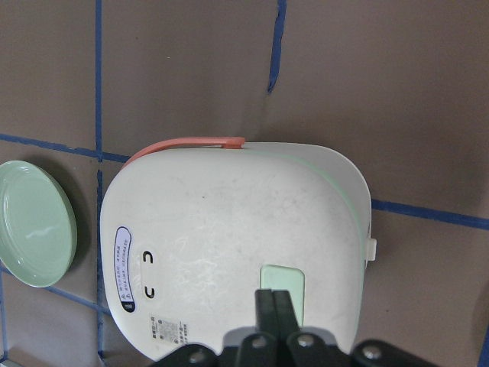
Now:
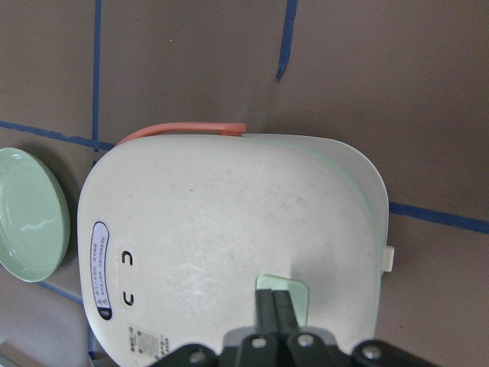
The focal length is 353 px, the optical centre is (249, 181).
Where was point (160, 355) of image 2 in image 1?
[178, 341]
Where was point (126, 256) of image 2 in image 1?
[147, 255]
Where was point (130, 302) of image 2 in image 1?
[151, 295]
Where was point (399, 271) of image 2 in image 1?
[382, 259]
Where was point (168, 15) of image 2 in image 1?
[166, 35]
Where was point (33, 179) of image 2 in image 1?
[39, 189]
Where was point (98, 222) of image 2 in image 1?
[120, 227]
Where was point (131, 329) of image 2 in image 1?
[152, 318]
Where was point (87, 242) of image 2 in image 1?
[110, 245]
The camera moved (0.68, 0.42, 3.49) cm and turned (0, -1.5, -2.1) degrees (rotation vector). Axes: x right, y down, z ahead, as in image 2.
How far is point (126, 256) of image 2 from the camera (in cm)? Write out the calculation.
In image 1: (147, 255)
Lens distortion: small
With the camera's turn undone = (147, 255) rotated by (0, 1.5, 2.1) degrees = (154, 251)
Parallax in x = 154 - 126 = 28 px
Pixels from centre = 154 - 249 = -95 px
Depth = (focal length * move right - pixels from centre * move ahead) / parallax = (353 * 0.68 - (-95) * 3.49) / 28 = (240.04 - (-331.55)) / 28 = 571.59 / 28 = 20.4 cm
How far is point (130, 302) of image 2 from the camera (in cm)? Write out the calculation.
In image 1: (151, 295)
Lens distortion: small
With the camera's turn undone = (151, 295) rotated by (0, 1.5, 2.1) degrees = (157, 291)
Parallax in x = 157 - 130 = 27 px
Pixels from centre = 157 - 249 = -92 px
Depth = (focal length * move right - pixels from centre * move ahead) / parallax = (353 * 0.68 - (-92) * 3.49) / 27 = (240.04 - (-321.08)) / 27 = 561.12 / 27 = 20.8 cm
